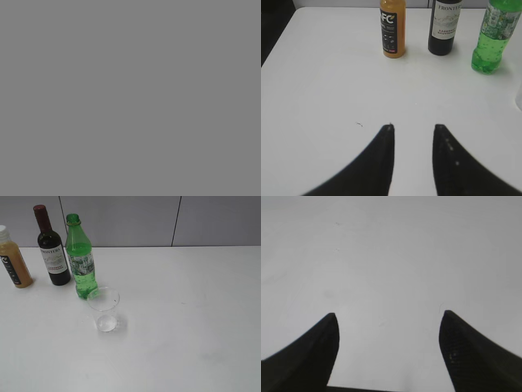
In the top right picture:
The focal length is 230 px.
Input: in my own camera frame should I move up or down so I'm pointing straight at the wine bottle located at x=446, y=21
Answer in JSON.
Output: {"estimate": "up"}
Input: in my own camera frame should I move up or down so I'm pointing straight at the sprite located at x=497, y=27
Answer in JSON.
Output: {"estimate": "up"}
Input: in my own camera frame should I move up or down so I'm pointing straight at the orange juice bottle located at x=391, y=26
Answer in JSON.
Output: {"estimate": "up"}
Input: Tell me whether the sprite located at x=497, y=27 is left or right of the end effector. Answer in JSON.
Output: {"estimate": "right"}
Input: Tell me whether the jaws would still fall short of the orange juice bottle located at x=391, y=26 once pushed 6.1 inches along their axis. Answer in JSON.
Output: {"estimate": true}
